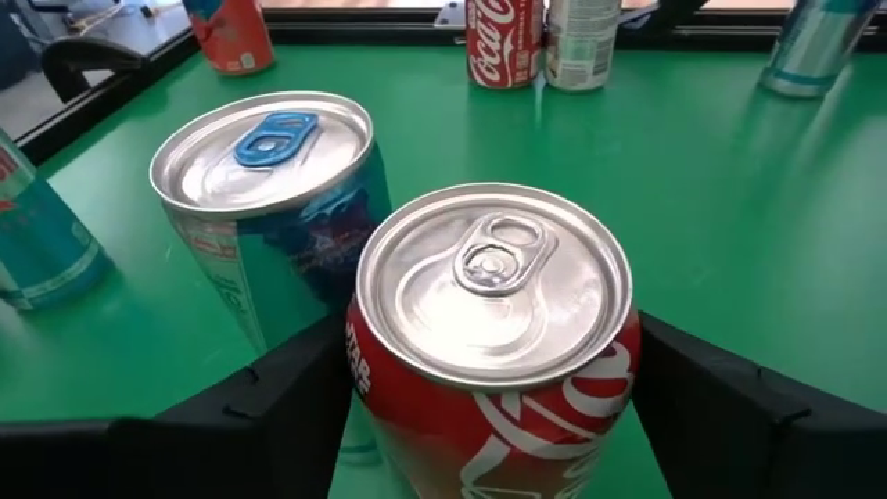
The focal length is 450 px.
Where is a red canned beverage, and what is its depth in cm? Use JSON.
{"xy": [494, 326], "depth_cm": 8.1}
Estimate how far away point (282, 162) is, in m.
0.100
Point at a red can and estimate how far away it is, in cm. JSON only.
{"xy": [503, 32], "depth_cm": 36.6}
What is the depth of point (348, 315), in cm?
9.6
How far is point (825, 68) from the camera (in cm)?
34.9
